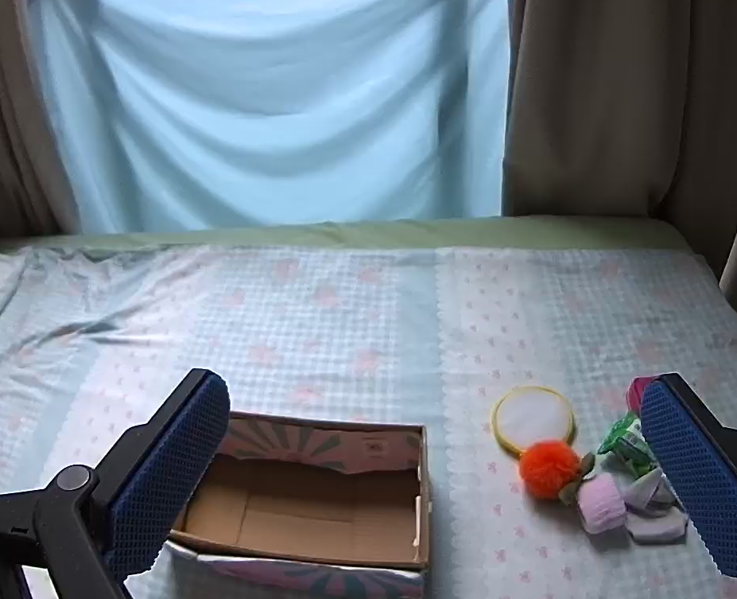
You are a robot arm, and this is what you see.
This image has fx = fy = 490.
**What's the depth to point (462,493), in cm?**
57.3 cm

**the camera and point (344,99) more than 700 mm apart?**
Yes

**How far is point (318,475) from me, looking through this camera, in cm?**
60.8 cm

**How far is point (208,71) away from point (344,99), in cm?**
35.3 cm

